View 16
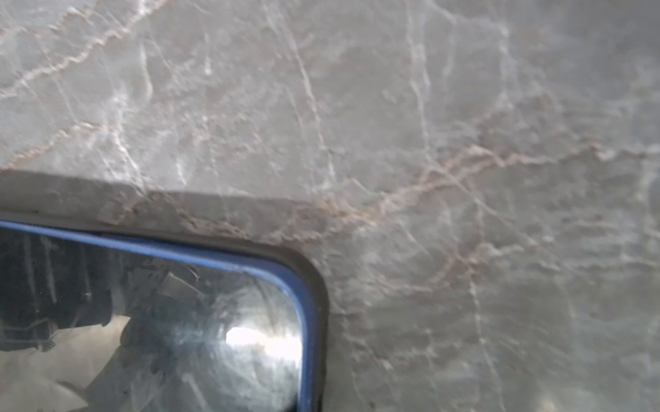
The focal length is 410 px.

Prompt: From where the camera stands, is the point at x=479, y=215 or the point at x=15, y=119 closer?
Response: the point at x=479, y=215

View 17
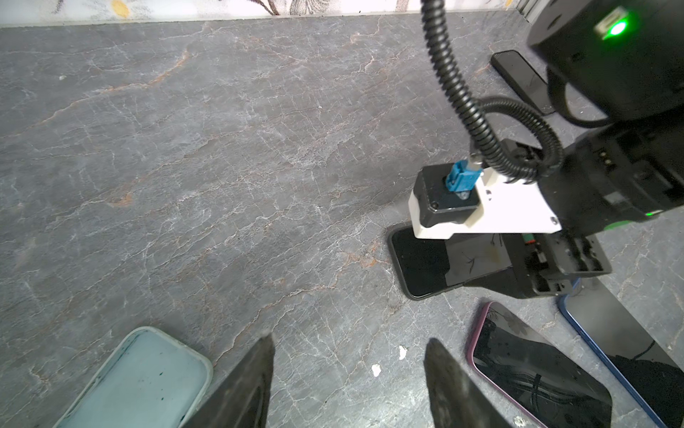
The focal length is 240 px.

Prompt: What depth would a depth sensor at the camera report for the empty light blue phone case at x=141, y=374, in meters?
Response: roughly 0.188 meters

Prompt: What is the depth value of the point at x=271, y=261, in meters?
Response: roughly 0.241 meters

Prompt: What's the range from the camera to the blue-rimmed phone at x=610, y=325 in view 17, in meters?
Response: roughly 0.274 meters

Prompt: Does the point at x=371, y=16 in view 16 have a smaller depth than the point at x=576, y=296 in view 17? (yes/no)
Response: yes

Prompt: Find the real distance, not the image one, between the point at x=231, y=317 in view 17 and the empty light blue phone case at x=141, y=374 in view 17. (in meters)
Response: roughly 0.071 meters

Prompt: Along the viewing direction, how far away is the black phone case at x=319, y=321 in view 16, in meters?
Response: roughly 0.102 meters

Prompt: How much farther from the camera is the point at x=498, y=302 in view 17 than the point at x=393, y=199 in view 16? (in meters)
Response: 0.162 meters

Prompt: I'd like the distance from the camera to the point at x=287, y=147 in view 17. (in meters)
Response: roughly 0.300 meters

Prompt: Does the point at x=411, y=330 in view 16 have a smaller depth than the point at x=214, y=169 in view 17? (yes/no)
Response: yes

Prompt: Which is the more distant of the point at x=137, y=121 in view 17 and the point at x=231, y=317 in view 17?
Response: the point at x=137, y=121 in view 17

